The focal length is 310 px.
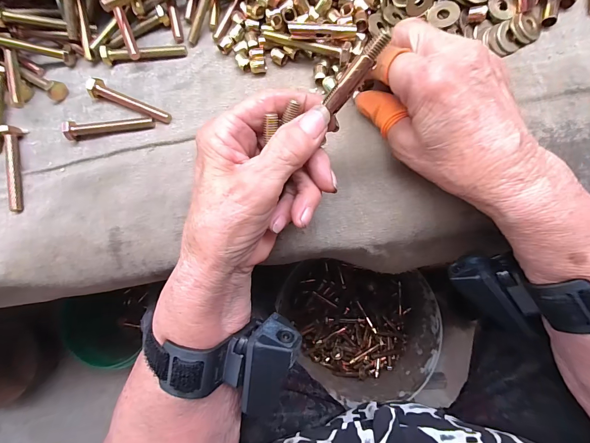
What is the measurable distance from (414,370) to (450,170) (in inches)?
16.86

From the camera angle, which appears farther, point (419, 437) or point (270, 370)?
point (419, 437)

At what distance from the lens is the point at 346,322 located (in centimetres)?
53.5

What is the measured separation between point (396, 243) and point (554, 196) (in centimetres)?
9.4

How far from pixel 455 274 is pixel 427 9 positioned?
0.197m

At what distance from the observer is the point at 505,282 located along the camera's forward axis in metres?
0.212

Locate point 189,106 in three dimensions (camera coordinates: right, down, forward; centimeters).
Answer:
(-8.2, -8.9, 23.8)

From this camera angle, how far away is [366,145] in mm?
216

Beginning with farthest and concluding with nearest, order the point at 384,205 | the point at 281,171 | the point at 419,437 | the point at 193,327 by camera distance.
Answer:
the point at 419,437 → the point at 384,205 → the point at 193,327 → the point at 281,171

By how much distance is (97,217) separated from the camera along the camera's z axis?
22.5 cm

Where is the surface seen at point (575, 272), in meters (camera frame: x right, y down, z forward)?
(0.150, 0.027, 0.164)

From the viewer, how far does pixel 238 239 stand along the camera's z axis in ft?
0.511

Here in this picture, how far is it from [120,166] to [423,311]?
0.480 meters

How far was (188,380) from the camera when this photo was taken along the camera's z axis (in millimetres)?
183

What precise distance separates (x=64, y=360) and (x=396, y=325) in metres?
0.741

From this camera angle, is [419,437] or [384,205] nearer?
[384,205]

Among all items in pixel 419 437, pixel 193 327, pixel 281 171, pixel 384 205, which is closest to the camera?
pixel 281 171

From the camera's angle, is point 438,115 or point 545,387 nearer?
point 438,115

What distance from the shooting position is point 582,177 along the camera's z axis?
0.676 feet

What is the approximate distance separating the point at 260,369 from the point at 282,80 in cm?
20.6

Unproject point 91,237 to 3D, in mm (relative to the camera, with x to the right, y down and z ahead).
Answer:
(-148, 12, 222)

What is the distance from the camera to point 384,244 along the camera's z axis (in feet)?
0.732

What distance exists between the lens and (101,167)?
0.227m
